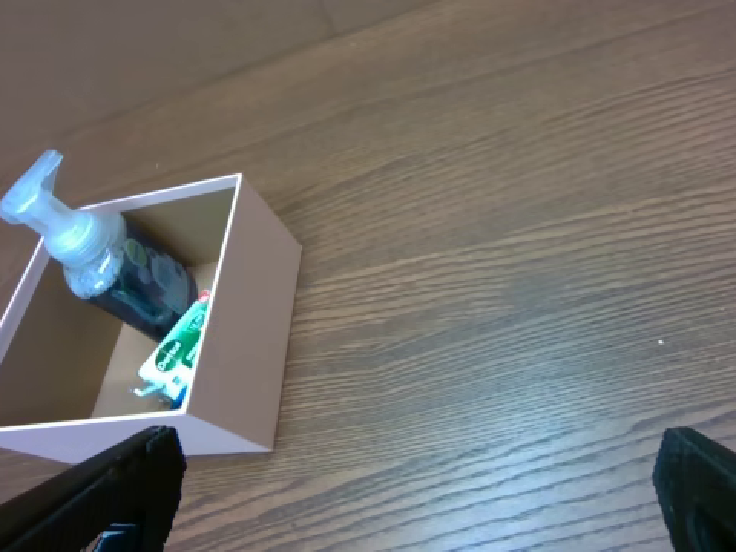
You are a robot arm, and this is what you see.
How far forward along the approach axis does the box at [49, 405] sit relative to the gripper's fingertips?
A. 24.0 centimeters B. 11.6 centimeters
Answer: A
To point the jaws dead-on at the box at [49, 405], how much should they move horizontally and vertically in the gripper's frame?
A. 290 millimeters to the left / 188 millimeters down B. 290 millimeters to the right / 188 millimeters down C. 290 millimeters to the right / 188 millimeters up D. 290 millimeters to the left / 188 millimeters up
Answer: A
